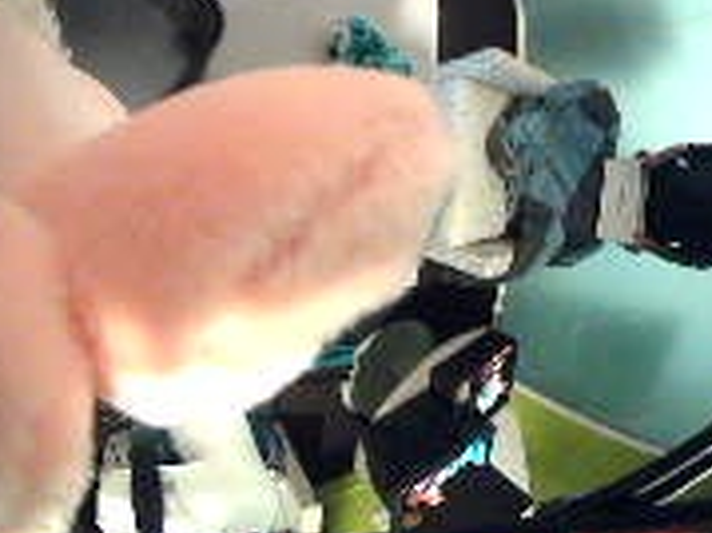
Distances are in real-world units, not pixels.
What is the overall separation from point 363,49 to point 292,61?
112 millimetres

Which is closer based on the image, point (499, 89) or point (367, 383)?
point (499, 89)

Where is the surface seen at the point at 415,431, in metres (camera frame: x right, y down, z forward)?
(0.204, 0.572, 0.998)

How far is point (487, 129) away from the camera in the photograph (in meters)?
1.026

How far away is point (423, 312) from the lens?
1.743 metres

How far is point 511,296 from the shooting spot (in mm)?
2184

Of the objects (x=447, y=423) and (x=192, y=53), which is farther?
(x=447, y=423)

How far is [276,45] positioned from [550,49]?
7.480 ft

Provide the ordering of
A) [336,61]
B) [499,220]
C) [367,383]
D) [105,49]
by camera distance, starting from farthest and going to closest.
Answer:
[367,383]
[499,220]
[336,61]
[105,49]

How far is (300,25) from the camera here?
34.6cm

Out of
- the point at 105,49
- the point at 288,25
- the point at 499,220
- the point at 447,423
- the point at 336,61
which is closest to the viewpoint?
the point at 105,49

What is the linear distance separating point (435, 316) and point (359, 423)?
0.776 m

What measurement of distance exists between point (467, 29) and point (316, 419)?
2.434 meters

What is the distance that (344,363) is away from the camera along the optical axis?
2.068 feet

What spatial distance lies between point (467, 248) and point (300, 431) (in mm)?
1272

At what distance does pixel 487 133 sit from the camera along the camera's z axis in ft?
3.382

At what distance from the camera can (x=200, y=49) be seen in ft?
0.944

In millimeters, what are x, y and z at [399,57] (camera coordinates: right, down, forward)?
(76, -313, 379)

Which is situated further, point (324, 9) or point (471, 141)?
point (471, 141)

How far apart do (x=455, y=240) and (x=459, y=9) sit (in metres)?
1.477

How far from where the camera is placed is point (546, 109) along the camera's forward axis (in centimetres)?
105.1

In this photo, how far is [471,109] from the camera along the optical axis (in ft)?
3.153

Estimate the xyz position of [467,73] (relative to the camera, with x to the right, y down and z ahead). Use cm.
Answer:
(43.3, -67.2, 90.1)
